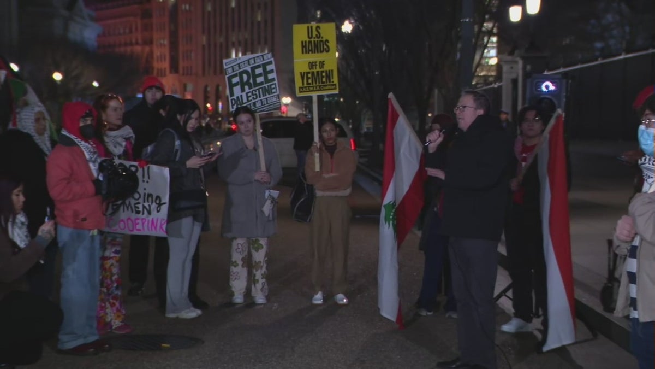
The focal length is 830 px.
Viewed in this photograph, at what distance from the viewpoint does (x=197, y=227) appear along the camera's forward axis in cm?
760

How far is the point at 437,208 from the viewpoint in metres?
7.45

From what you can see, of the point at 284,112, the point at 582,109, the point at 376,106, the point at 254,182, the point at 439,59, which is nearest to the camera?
the point at 254,182

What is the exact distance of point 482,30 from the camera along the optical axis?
86.2 feet

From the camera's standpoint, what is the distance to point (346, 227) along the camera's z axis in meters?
8.32

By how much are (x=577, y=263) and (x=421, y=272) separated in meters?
1.83

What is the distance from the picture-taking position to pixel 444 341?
689 cm

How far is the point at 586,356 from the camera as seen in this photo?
6566mm

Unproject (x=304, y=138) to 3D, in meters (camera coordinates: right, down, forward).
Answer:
(-0.59, -1.17, 21.25)

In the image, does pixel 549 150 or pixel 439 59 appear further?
pixel 439 59

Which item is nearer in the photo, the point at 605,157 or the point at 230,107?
the point at 230,107

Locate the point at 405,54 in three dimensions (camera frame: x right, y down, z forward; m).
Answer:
(2.64, -4.35, 28.09)

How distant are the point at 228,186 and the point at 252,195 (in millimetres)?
329

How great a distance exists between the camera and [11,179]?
495 centimetres

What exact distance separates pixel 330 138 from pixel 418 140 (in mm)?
1477

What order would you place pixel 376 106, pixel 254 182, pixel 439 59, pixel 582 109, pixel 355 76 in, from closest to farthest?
pixel 254 182 → pixel 439 59 → pixel 376 106 → pixel 355 76 → pixel 582 109

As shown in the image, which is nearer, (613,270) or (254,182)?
(613,270)

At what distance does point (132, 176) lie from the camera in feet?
21.5

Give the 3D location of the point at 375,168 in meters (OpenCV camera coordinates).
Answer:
(1.74, -0.60, 30.39)

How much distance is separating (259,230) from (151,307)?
4.18ft

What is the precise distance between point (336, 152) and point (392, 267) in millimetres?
1689

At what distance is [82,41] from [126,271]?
6430cm

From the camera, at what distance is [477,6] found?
23547 millimetres
